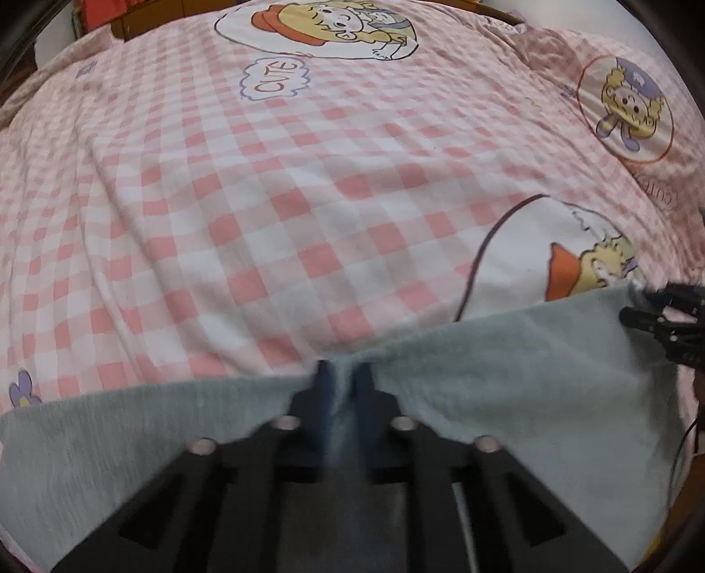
At which pixel can you see the pink-and-white checked cotton quilt, and how far away, in centimetres? Format: JSON
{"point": [271, 210], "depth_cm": 13.4}
Now determine: pixel (305, 259) or the speech bubble at (275, 78), which is farther from the camera? Format: JSON
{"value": "speech bubble at (275, 78)"}
